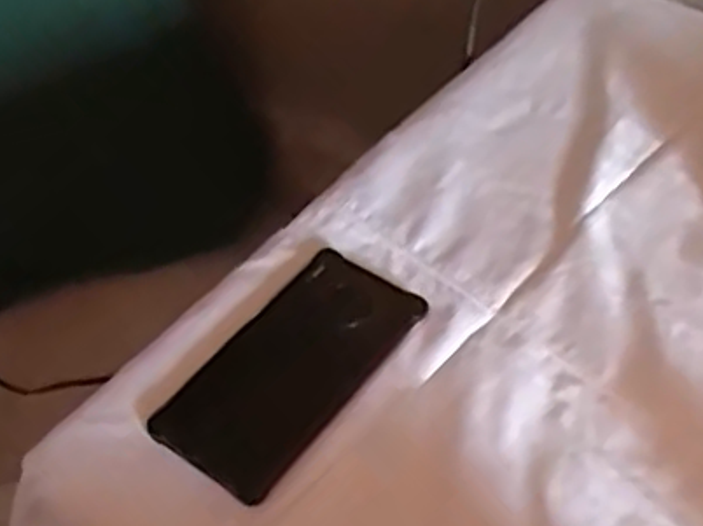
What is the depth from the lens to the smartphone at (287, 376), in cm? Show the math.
Edge pixels: (371, 271), (196, 470)
True span parallel to the image plane ≈ 14.4 cm
Apparent span = √((371 - 196)² + (470 - 271)²) = 265 px
Focal length ≈ 980 px
Depth = focal length · true span / apparent span = 980 · 14.4 / 265 = 53.3 cm
